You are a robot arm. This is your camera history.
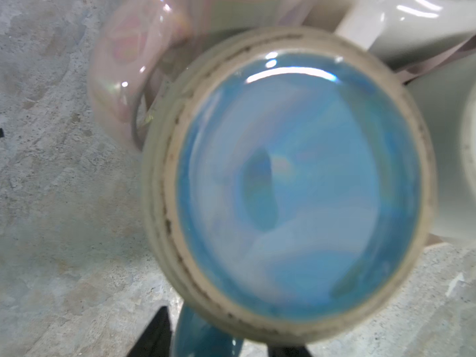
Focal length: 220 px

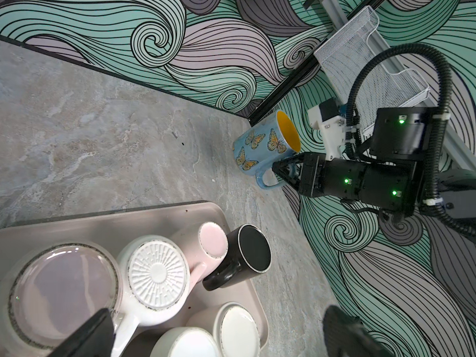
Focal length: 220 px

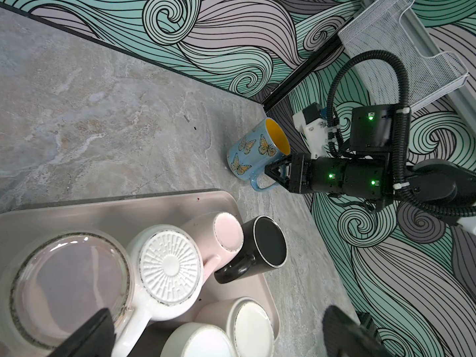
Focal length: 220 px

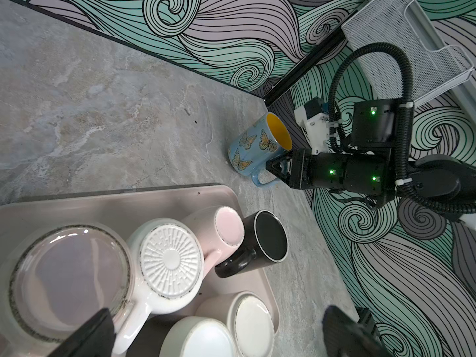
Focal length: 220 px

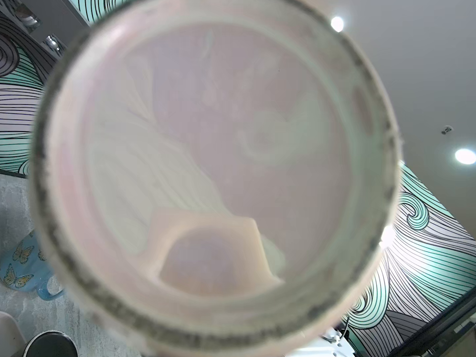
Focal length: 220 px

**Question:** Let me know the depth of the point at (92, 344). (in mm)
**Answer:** 71

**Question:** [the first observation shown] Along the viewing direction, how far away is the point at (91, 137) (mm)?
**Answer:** 159

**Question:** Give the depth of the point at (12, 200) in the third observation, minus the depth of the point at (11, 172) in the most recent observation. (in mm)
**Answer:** -331

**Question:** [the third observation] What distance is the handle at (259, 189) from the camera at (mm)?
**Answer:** 566

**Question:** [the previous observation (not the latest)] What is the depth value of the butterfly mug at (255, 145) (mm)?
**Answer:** 460

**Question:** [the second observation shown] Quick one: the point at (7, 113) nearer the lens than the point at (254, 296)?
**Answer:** Yes

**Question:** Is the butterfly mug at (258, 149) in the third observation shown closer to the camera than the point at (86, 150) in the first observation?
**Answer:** No

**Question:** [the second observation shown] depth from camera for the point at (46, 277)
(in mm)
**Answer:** 151

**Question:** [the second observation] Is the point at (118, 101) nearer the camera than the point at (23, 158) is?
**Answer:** No

